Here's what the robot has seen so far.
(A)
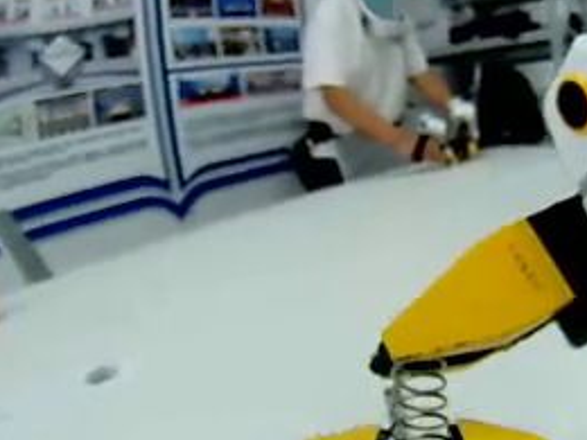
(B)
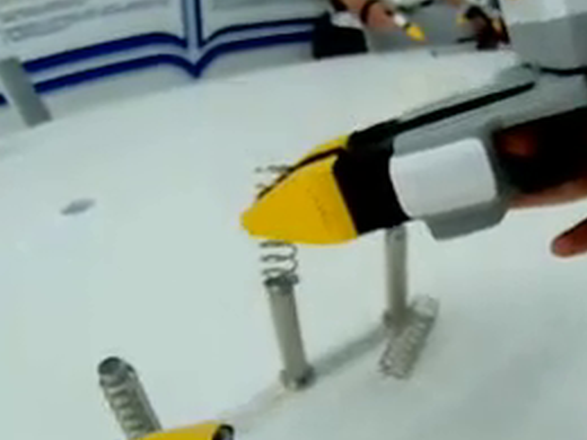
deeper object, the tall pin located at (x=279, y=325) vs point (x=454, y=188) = The tall pin located at (x=279, y=325)
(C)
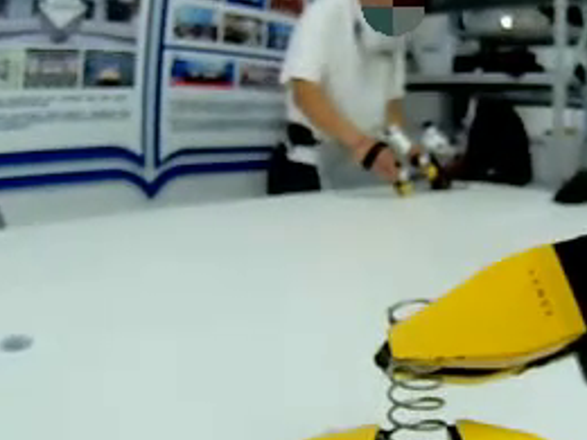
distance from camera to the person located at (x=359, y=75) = 146 cm
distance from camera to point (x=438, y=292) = 57 cm
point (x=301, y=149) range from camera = 159 cm
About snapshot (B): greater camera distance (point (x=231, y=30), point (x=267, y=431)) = Point (x=231, y=30)
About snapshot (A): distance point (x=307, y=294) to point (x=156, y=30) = 203 cm
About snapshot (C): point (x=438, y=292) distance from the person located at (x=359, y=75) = 105 cm
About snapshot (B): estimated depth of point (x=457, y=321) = 25 cm
